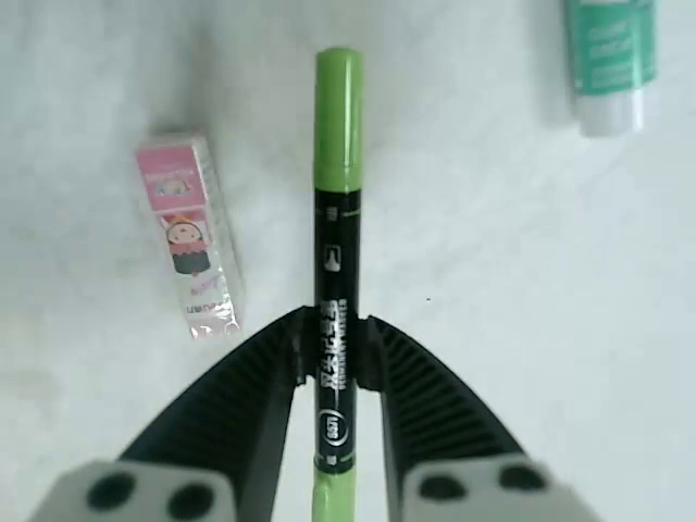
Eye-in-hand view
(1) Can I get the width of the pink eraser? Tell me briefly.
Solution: Somewhere near 1.8 cm.
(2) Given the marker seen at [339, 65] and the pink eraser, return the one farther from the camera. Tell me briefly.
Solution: The pink eraser, I'd say.
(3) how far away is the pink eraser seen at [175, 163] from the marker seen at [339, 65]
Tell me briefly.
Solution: Roughly 5.3 cm in a straight line.
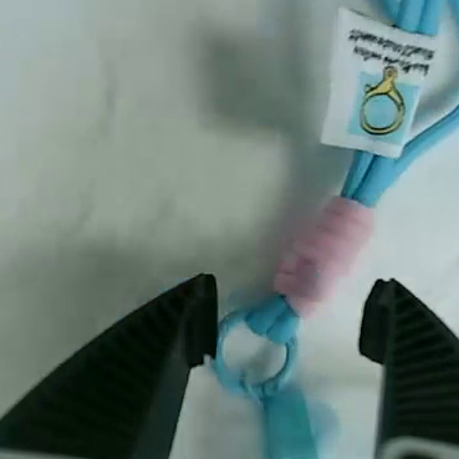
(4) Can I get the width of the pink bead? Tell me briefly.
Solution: Somewhere near 1.7 cm.
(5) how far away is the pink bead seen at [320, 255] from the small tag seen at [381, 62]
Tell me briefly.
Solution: Roughly 5.5 cm in a straight line.
